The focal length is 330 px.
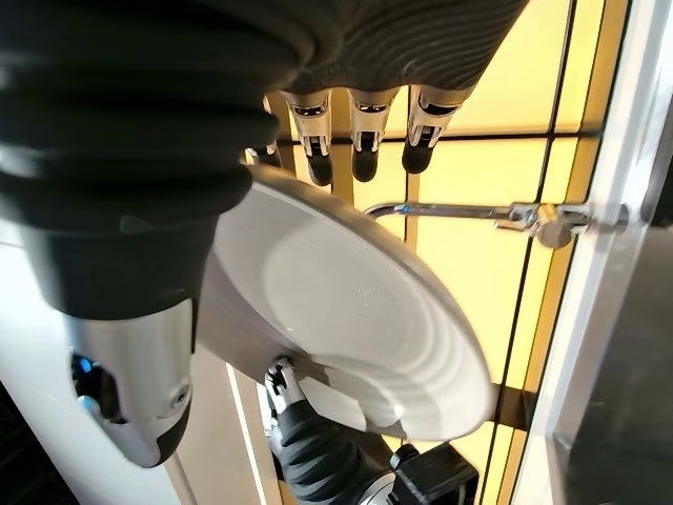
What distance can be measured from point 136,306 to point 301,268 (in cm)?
16.1

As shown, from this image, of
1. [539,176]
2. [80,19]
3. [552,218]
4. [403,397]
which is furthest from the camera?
[539,176]

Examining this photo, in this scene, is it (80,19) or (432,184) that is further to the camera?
(432,184)

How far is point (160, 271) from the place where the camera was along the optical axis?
0.068m

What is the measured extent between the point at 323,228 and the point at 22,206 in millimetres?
142

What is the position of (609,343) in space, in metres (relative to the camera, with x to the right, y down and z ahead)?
(0.399, 0.103, 0.458)

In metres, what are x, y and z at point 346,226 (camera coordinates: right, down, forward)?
(0.012, -0.020, 0.155)

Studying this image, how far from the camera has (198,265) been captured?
0.245 ft

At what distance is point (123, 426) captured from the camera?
0.088 m

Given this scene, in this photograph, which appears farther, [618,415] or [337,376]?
[618,415]

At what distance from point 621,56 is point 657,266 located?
0.276 metres

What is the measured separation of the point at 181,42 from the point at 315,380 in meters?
0.294

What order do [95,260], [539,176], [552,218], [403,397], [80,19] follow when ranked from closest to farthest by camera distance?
[80,19], [95,260], [403,397], [552,218], [539,176]

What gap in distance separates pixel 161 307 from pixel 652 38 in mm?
581

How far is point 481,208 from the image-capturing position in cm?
59.6

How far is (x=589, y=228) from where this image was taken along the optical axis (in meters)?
0.455

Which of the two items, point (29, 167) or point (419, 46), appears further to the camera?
point (419, 46)

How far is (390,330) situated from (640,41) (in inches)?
19.18

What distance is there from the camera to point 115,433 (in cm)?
8.9

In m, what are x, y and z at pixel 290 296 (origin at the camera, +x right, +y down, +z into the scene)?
(-0.023, 0.021, 0.252)

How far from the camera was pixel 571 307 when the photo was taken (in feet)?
1.644

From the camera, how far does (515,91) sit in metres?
0.554

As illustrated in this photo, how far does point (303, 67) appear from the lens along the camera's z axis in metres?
0.068
